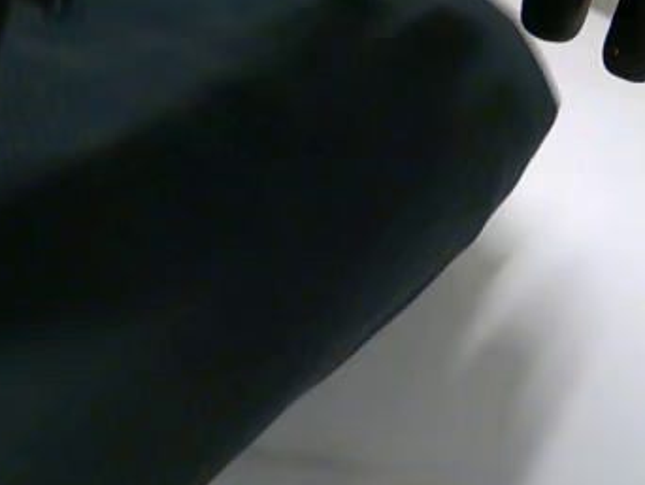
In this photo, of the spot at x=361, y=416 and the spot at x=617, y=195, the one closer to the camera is the spot at x=361, y=416.
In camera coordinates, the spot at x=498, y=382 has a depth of 21.6 cm.
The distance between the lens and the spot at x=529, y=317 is 24.3 cm.
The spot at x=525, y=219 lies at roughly 29.0 cm from the camera.
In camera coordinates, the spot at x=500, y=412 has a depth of 20.6 cm.
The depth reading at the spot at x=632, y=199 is 33.3 cm.
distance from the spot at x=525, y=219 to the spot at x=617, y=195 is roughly 6.7 cm
